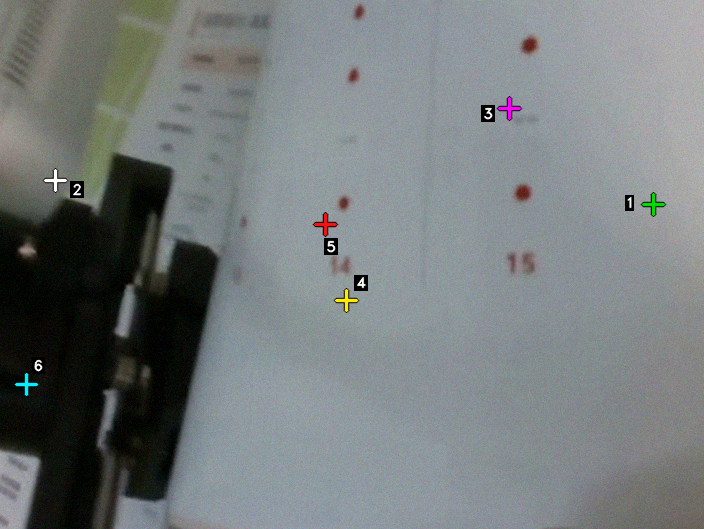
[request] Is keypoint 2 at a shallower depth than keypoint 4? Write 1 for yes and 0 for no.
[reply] 0
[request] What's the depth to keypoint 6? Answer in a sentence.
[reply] Keypoint 6 appears at a camera distance of 21.7 cm.
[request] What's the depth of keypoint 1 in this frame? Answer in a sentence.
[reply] Keypoint 1 is at a depth of 13.0 cm.
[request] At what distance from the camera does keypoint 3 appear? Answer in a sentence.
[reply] The distance between the lens and keypoint 3 is 13.8 cm.
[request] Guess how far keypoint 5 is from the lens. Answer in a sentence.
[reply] Keypoint 5 has a depth from the camera of 14.4 cm.
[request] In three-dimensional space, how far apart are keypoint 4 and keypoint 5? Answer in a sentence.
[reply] The 3D distance between keypoint 4 and keypoint 5 comes to 1.2 cm.
